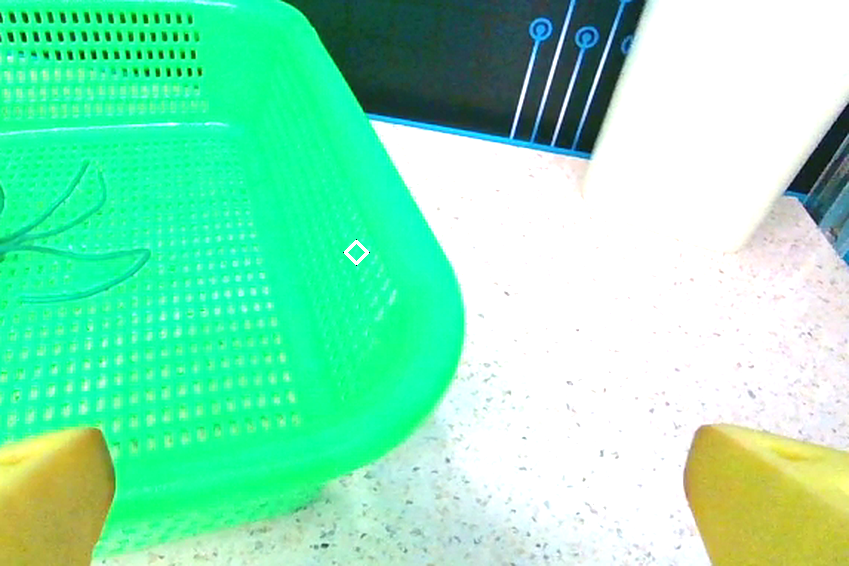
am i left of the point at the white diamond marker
no
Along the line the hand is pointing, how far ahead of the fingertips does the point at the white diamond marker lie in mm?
~144 mm
